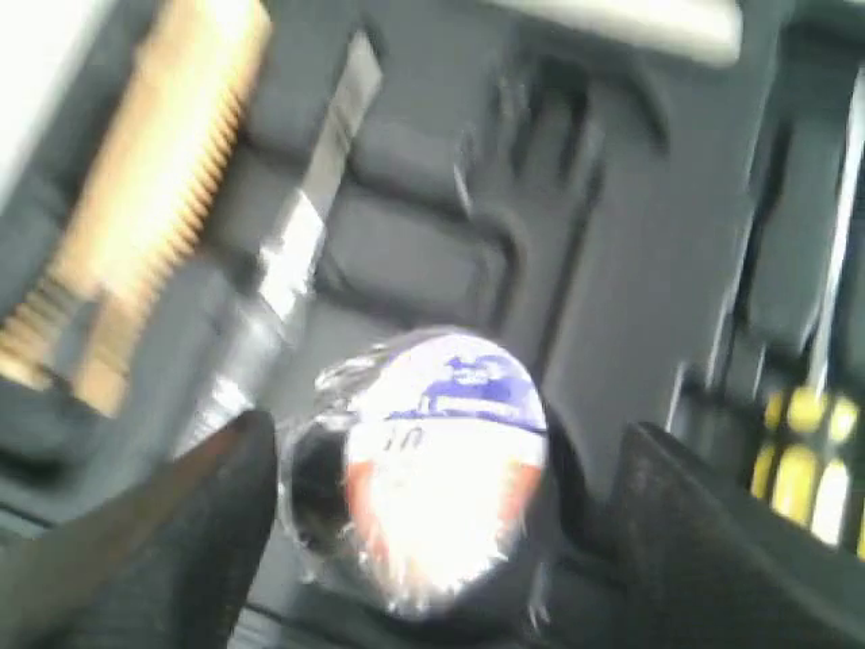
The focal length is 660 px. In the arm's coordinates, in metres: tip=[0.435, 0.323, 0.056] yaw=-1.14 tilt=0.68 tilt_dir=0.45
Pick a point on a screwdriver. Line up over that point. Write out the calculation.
Screwdriver: at (800, 476)
Going straight down, the gripper lands at: (436, 497)
Gap right in the image ~ 0.093 m
Gap up in the image ~ 0.007 m
Image right, in the arm's axes = (cos(yaw), sin(yaw)) = (cos(-1.14), sin(-1.14)) = (0.418, -0.909)
Image up, in the arm's axes = (-sin(yaw), cos(yaw)) = (0.909, 0.418)
Move = gap right * image right + gap up * image up = 0.093 * (0.418, -0.909) + 0.007 * (0.909, 0.418) = (0.045, -0.082) m
New position = tip + move = (0.435, 0.323) + (0.045, -0.082) = (0.480, 0.241) m
Distance to move = sqrt(0.045**2 + (-0.082)**2) = 0.094 m
Lined up before the move (within 0.02 m)? 0.094 >= 0.02, so no
